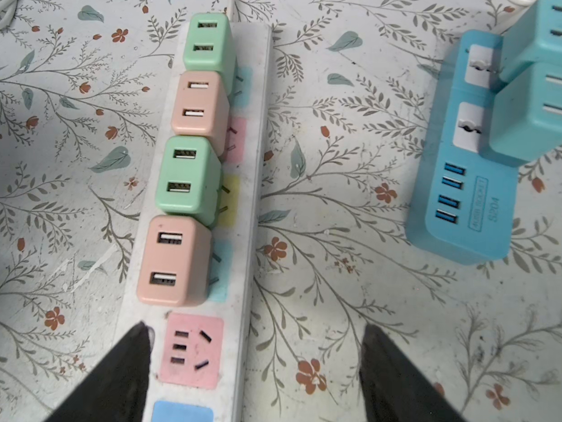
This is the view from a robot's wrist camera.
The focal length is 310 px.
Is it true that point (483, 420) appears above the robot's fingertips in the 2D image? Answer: No.
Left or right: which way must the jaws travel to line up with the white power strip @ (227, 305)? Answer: That's left.
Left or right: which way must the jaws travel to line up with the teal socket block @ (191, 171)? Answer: That's left.
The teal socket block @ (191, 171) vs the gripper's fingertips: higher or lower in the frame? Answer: In the frame, the teal socket block @ (191, 171) appears higher than the gripper's fingertips.
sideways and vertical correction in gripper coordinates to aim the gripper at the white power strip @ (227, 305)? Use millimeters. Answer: It's 15 millimeters left and 63 millimeters down in the gripper's frame.
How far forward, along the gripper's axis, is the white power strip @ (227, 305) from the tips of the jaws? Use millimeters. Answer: Something like 66 millimeters.
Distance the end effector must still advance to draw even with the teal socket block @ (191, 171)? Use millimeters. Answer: Estimated 84 millimeters.
